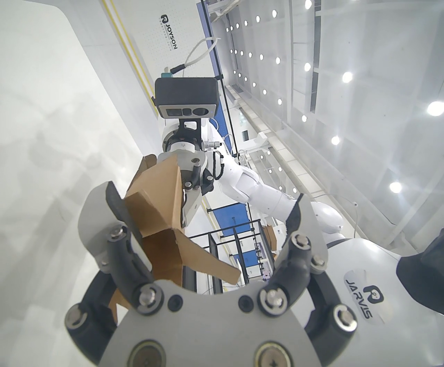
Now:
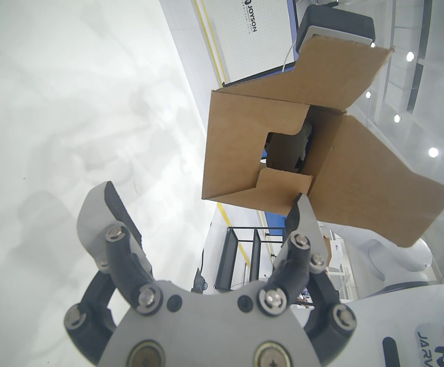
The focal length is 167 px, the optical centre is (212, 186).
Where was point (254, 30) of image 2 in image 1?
[175, 47]
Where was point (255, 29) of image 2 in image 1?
[175, 46]
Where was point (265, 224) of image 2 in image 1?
[218, 227]
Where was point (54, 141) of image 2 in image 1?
out of view
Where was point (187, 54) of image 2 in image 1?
[108, 70]
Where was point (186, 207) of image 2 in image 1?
hidden
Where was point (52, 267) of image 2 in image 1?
out of view
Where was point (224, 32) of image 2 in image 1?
[145, 48]
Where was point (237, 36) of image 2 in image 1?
[159, 53]
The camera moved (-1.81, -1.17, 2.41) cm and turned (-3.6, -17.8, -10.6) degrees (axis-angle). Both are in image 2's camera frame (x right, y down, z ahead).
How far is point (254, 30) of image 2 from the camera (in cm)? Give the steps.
Same point in image 1: (175, 47)
Lens distortion: too large to triangulate
Depth ~ 211.6 cm
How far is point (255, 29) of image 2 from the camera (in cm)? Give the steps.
Same point in image 1: (175, 46)
Lens distortion: too large to triangulate
Depth ~ 210.6 cm
